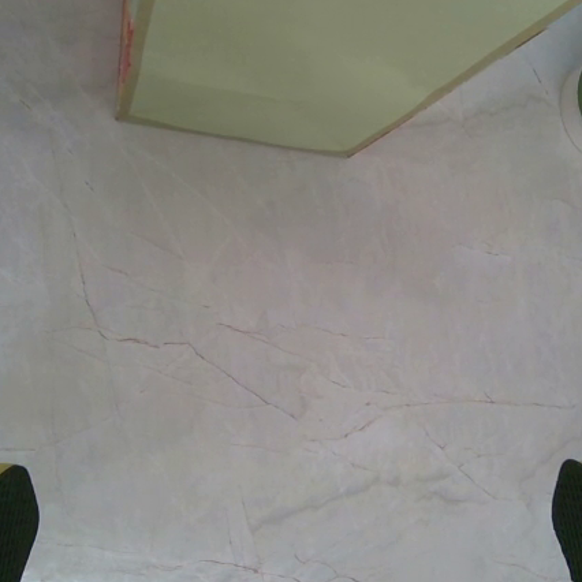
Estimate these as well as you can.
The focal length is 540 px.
Input: hmm, the tall paper bag at (339,41)... left of my hand or right?
Output: Right
Input: What's the depth to the tall paper bag at (339,41) (mm)?
Output: Around 157 mm
Input: How much should the hand move up or down, in its own frame, to line up with the tall paper bag at (339,41) (mm)?
Output: Up: 69 mm
